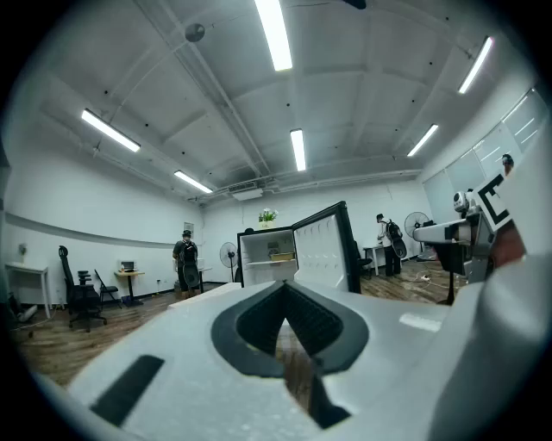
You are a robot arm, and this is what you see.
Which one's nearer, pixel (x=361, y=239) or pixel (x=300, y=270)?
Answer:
Pixel (x=300, y=270)
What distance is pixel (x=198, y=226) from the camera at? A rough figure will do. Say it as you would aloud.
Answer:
Four hundred fifty-seven centimetres
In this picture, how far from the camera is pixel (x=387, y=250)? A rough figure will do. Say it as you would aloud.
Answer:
Two hundred sixty-nine centimetres
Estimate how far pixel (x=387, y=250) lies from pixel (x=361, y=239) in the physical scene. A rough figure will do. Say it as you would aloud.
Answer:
Eighty-eight centimetres
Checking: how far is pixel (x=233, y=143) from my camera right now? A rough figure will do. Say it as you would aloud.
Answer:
Two hundred forty-three centimetres
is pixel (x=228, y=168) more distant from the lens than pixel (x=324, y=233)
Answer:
Yes
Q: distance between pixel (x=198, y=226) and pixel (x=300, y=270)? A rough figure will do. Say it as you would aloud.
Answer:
Five hundred two centimetres
